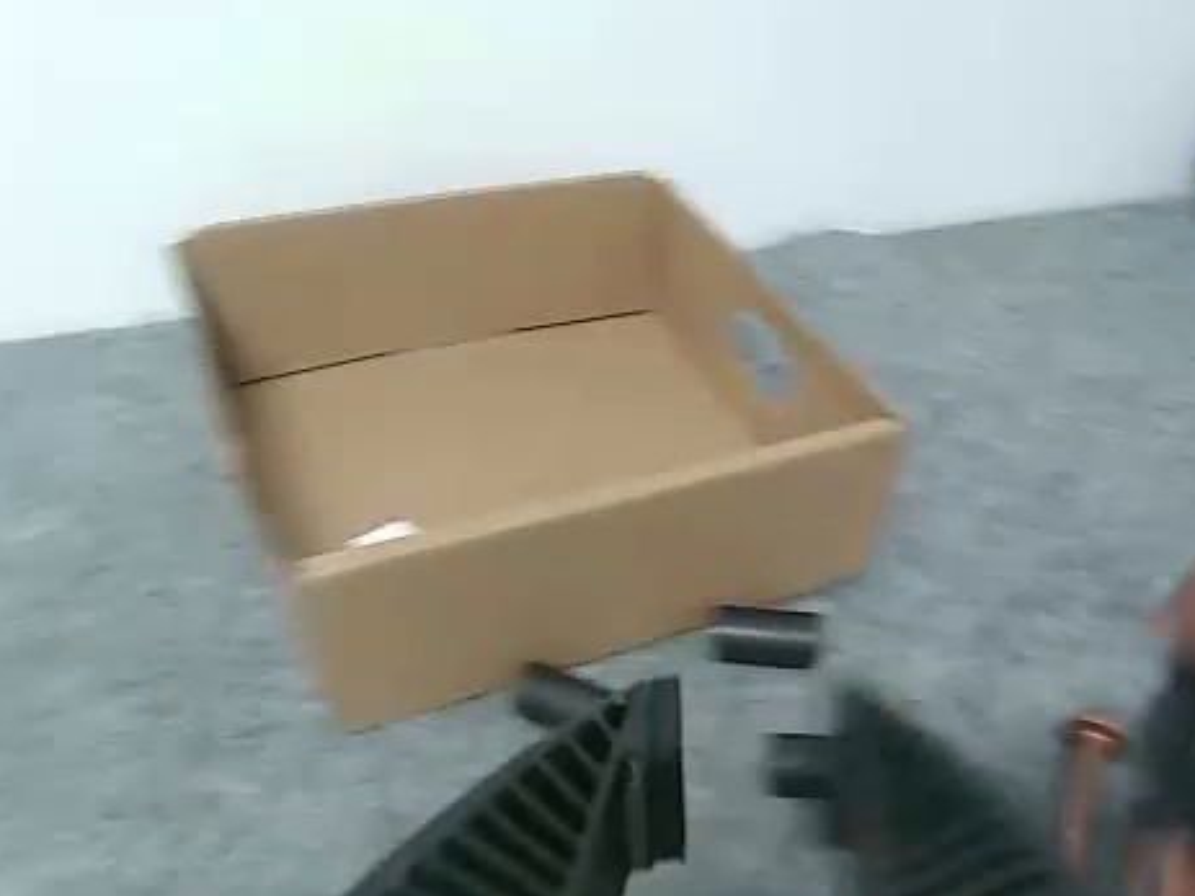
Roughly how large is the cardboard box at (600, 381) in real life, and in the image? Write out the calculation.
True span ~ 20.3 cm
Edges: (248, 490), (796, 321)
Span in the image = sqrt((796 - 248)**2 + (490 - 321)**2) = 573 px
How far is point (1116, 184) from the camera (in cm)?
68.1
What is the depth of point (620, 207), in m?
0.49
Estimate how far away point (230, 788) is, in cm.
32.2
